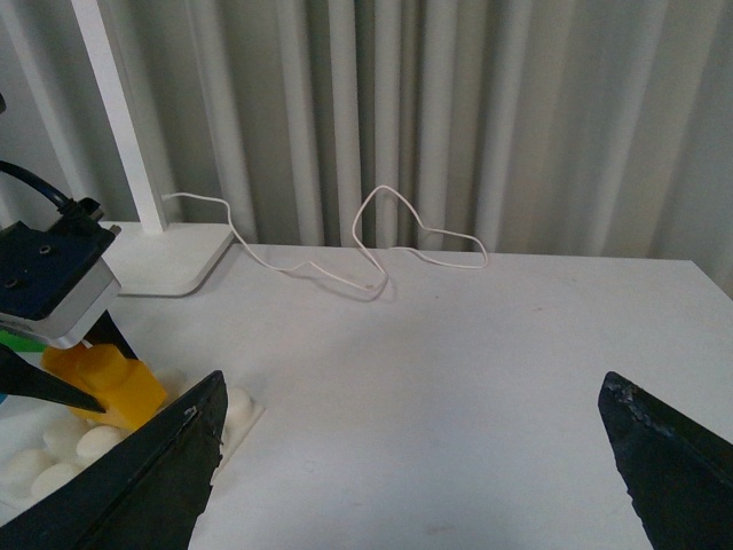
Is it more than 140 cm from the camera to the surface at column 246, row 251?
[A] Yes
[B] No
[B] No

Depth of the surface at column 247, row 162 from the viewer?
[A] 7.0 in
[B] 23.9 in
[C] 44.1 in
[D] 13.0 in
[B] 23.9 in

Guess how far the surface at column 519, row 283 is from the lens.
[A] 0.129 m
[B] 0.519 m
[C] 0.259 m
[B] 0.519 m

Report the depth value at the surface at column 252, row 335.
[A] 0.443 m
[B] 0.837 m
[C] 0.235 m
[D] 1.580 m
[A] 0.443 m

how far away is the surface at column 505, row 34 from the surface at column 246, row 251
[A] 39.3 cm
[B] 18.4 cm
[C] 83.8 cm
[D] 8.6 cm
[A] 39.3 cm

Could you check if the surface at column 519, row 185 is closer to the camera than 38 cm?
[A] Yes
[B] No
[B] No

